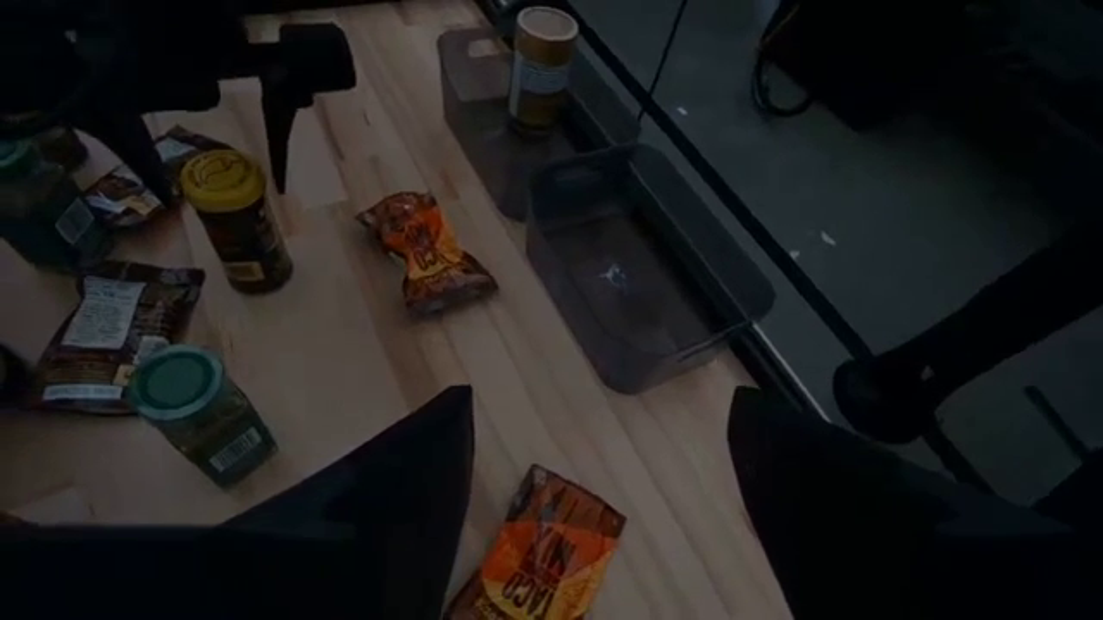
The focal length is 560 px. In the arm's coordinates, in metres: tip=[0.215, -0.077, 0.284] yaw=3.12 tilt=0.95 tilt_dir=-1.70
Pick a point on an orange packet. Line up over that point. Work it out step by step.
Orange packet: pixel (538, 577)
Spot straight below the gripper: (502, 599)
Gap right in the image ≈ 0.023 m
Gap up in the image ≈ 0.012 m
Image right, in the arm's axes = (cos(yaw), sin(yaw)) = (cos(3.12), sin(3.12)) = (-1.000, 0.022)
Image up, in the arm's axes = (-sin(yaw), cos(yaw)) = (-0.022, -1.000)
Move = gap right × image right + gap up × image up = 0.023 × (-1.000, 0.022) + 0.012 × (-0.022, -1.000) = (-0.023, -0.011) m
Goal = tip + move = (0.215, -0.077) + (-0.023, -0.011) = (0.192, -0.088) m
Length of the move = √((-0.023)² + (-0.011)²) = 0.025 m
Already lined up (within 0.02 m)? 0.025 ≥ 0.02, so no
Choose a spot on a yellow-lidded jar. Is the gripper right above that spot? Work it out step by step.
Yellow-lidded jar: pixel (219, 174)
Spot straight below the gripper: (502, 599)
Gap right in the image ≈ -0.206 m
Gap up in the image ≈ 0.234 m
Image right, in the arm's axes = (cos(yaw), sin(yaw)) = (cos(3.12), sin(3.12)) = (-1.000, 0.022)
Image up, in the arm's axes = (-sin(yaw), cos(yaw)) = (-0.022, -1.000)
Move = gap right × image right + gap up × image up = -0.206 × (-1.000, 0.022) + 0.234 × (-0.022, -1.000) = (0.201, -0.239) m
Goal = tip + move = (0.215, -0.077) + (0.201, -0.239) = (0.416, -0.316) m
Length of the move = √(0.201² + (-0.239)²) = 0.312 m
Lined up (within 0.02 m)? 0.312 ≥ 0.02, so no
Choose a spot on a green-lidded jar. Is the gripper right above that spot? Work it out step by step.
Green-lidded jar: pixel (185, 396)
Spot straight below the gripper: (502, 599)
Gap right in the image ≈ -0.174 m
Gap up in the image ≈ 0.076 m
Image right, in the arm's axes = (cos(yaw), sin(yaw)) = (cos(3.12), sin(3.12)) = (-1.000, 0.022)
Image up, in the arm's axes = (-sin(yaw), cos(yaw)) = (-0.022, -1.000)
Move = gap right × image right + gap up × image up = -0.174 × (-1.000, 0.022) + 0.076 × (-0.022, -1.000) = (0.172, -0.080) m
Goal = tip + move = (0.215, -0.077) + (0.172, -0.080) = (0.387, -0.157) m
Length of the move = √(0.172² + (-0.080)²) = 0.190 m
Lined up (within 0.02 m)? 0.190 ≥ 0.02, so no
